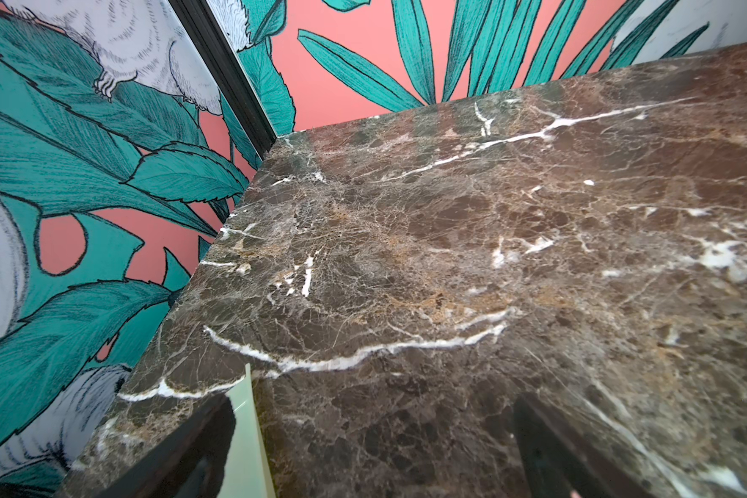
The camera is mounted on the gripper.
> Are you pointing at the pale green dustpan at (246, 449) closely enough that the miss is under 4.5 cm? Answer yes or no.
No
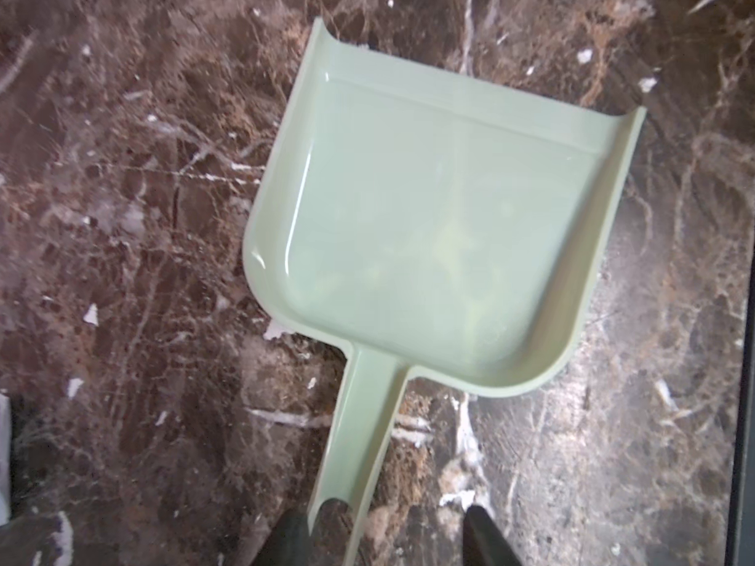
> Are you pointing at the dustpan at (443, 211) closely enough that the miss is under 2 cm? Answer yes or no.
No
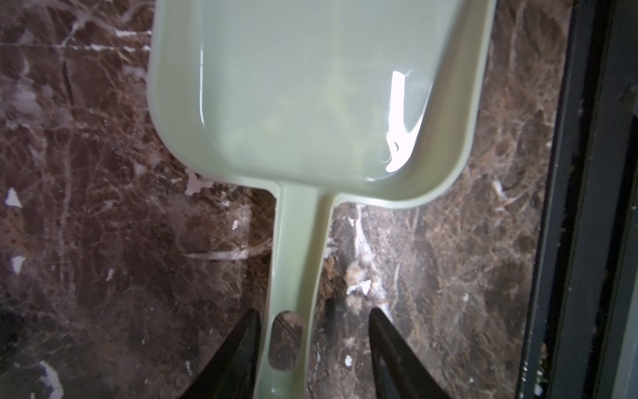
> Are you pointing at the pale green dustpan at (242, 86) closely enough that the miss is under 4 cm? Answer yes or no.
No
